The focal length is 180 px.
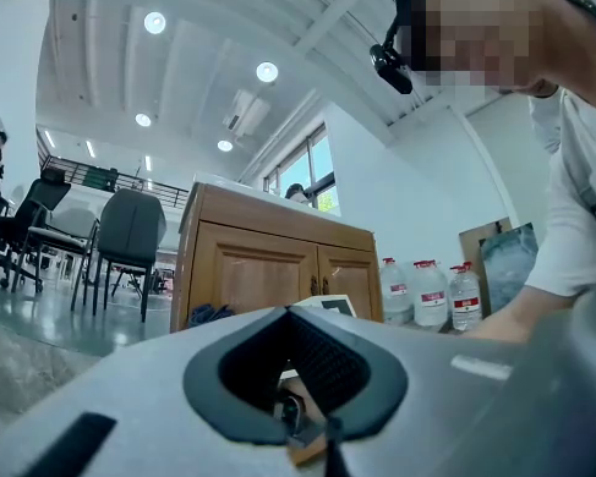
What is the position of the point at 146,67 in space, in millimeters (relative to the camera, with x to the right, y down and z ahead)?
(-4514, -5078, 3092)

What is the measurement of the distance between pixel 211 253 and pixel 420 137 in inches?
124.19

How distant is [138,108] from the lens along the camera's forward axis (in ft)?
13.893

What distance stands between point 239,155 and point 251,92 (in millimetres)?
2842

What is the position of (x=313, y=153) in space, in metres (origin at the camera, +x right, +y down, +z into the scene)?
(0.468, -2.343, 4.782)

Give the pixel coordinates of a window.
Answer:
(307, 169)

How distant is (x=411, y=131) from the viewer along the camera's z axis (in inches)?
92.66

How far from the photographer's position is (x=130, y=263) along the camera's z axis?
956mm

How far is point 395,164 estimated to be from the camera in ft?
8.457

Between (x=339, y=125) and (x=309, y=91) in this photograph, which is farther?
(x=309, y=91)

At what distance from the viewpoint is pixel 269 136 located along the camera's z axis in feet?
19.082

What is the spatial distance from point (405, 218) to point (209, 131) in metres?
6.888

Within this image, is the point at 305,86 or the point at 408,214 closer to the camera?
the point at 408,214

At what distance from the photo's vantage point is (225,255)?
31.3 cm

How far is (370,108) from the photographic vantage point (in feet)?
7.209

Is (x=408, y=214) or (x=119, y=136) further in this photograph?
(x=119, y=136)

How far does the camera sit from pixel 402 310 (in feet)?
5.306

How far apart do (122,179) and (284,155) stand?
19.230 feet
